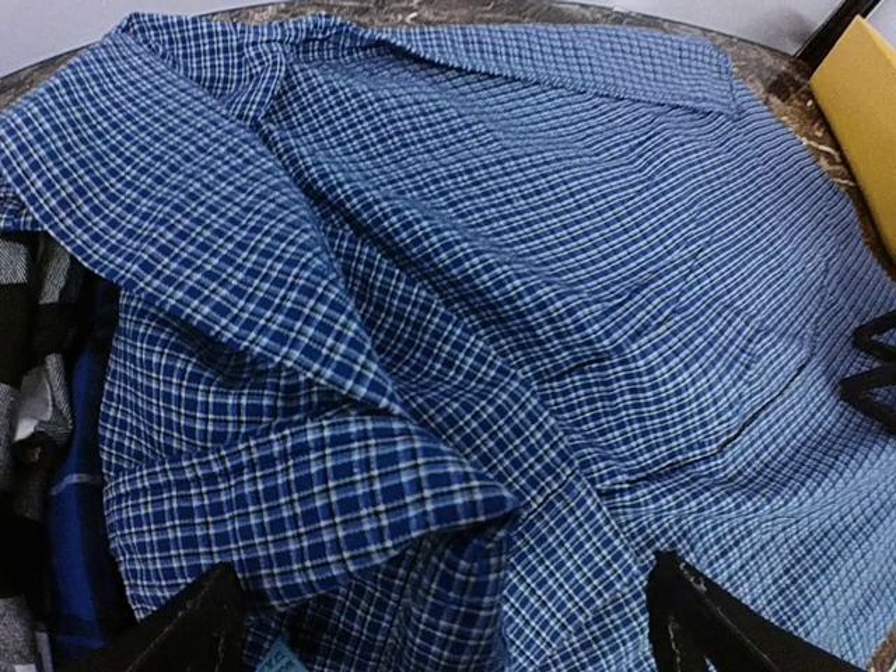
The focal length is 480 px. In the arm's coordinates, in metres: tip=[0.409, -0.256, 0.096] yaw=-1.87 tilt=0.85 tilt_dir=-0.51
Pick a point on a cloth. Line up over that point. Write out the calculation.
Cloth: at (493, 304)
Where the gripper would land: (407, 571)
Error right in the picture ~ 0.032 m
Error up in the picture ~ 0.097 m
Picture right, in the arm's axes = (cos(yaw), sin(yaw)) = (cos(-1.87), sin(-1.87)) = (-0.295, -0.956)
Picture up, in the arm's axes = (-sin(yaw), cos(yaw)) = (0.956, -0.295)
Move = error right * picture right + error up * picture up = 0.032 * (-0.295, -0.956) + 0.097 * (0.956, -0.295) = (0.083, -0.059) m
New position = tip + move = (0.409, -0.256) + (0.083, -0.059) = (0.492, -0.315) m
Distance to move = sqrt(0.083**2 + (-0.059)**2) = 0.102 m
Lined up before moving (within 0.02 m)? 0.102 >= 0.02, so no
